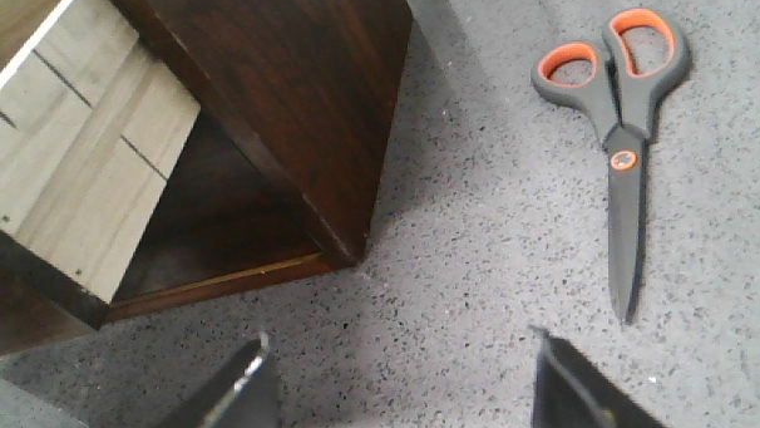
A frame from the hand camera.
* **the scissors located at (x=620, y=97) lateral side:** Right.
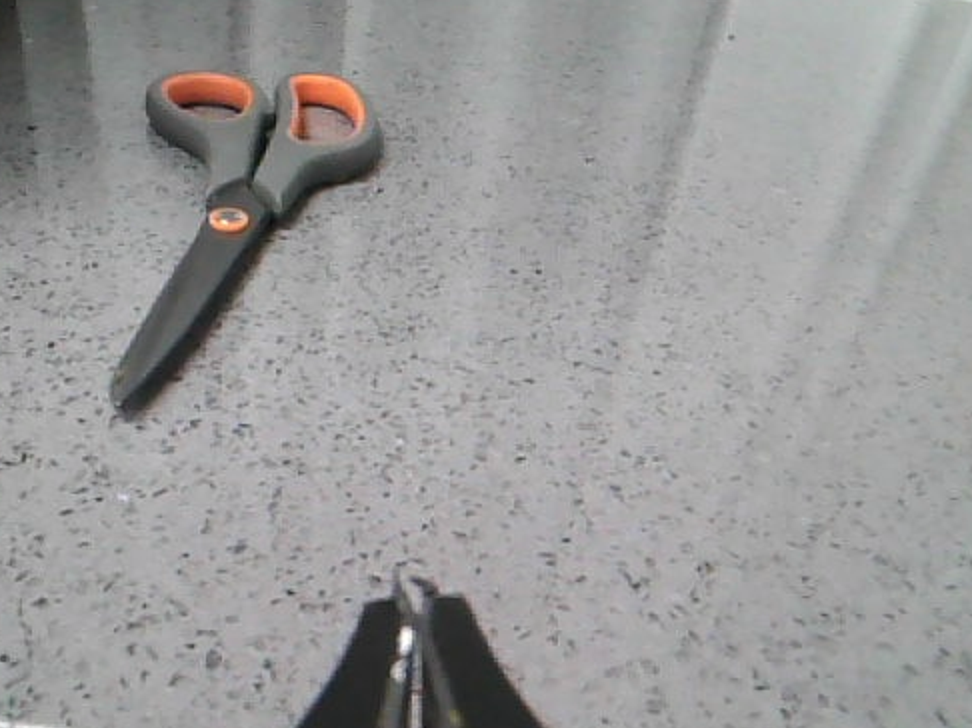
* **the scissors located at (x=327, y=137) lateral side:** Left.
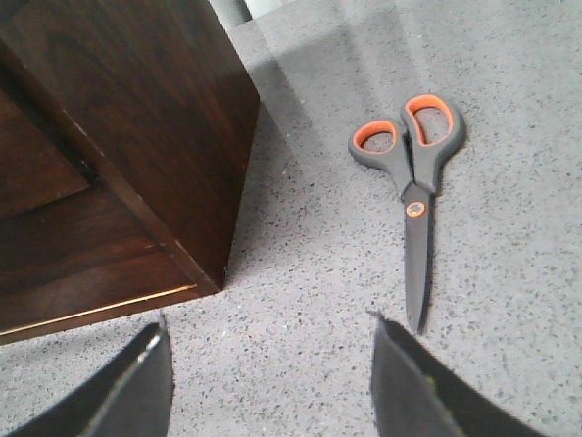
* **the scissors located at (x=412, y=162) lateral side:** Right.
